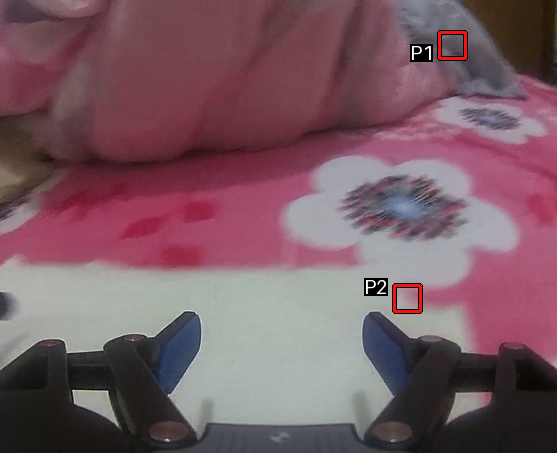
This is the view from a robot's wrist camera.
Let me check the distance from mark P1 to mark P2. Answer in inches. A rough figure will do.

26 inches.

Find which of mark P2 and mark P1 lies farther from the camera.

Mark P1.

